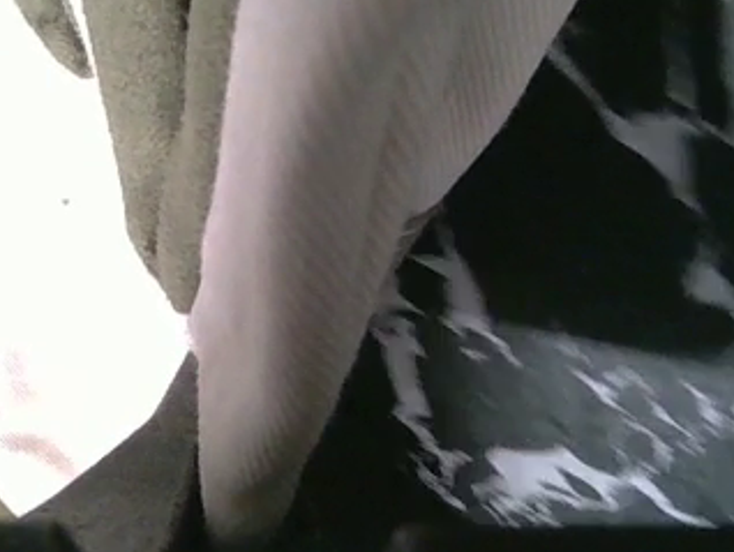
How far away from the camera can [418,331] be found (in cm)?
14.8

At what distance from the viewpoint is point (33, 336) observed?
18.3cm

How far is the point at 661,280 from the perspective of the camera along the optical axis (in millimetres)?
115

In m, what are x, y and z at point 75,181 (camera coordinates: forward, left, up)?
(0.142, 0.047, 0.015)

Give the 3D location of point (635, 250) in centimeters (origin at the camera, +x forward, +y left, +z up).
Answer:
(11.4, -3.2, 0.3)

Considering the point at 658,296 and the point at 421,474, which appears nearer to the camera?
the point at 658,296

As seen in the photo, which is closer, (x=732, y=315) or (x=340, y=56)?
(x=340, y=56)

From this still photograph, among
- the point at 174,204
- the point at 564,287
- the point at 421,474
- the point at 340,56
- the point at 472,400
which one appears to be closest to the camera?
the point at 340,56

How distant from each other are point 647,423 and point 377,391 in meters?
0.050

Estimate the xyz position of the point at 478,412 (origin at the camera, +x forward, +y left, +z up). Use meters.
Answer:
(0.154, -0.018, -0.022)

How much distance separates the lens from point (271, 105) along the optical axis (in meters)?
0.068

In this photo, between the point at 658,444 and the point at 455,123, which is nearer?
the point at 455,123

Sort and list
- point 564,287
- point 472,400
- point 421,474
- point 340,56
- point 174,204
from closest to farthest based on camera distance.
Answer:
point 340,56 → point 174,204 → point 564,287 → point 472,400 → point 421,474

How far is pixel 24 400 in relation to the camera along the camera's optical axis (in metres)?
0.200

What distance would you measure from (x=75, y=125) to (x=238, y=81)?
73 millimetres

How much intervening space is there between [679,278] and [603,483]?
0.158 feet

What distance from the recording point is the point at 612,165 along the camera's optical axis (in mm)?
108

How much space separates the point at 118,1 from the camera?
8.6cm

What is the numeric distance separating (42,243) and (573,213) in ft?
0.315

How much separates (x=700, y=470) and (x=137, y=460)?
0.273 feet

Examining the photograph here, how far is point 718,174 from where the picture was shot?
0.101 meters

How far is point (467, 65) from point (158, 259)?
0.049 meters

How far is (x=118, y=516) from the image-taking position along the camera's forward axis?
76 mm
